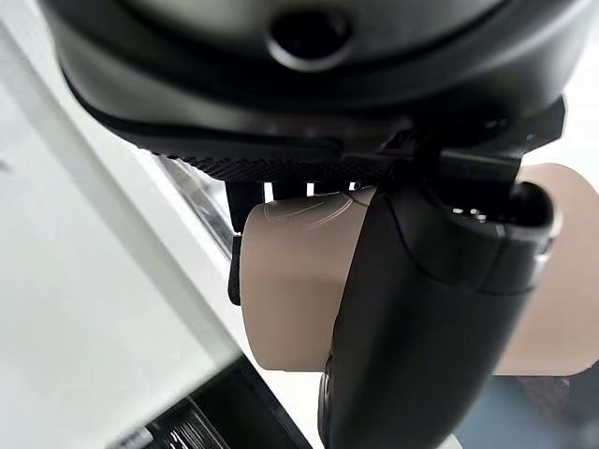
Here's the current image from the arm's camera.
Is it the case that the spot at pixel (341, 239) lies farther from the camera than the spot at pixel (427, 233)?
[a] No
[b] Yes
[b]
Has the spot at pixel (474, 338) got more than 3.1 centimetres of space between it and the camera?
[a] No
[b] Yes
[b]
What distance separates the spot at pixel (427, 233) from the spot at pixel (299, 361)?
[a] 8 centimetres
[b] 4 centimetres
[a]
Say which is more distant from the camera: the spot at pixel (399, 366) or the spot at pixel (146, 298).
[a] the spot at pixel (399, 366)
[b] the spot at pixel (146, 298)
[b]
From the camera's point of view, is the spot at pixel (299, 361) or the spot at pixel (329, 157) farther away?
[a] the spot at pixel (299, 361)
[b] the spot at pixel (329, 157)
[a]
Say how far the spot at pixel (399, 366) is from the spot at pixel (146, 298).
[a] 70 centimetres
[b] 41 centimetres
[b]
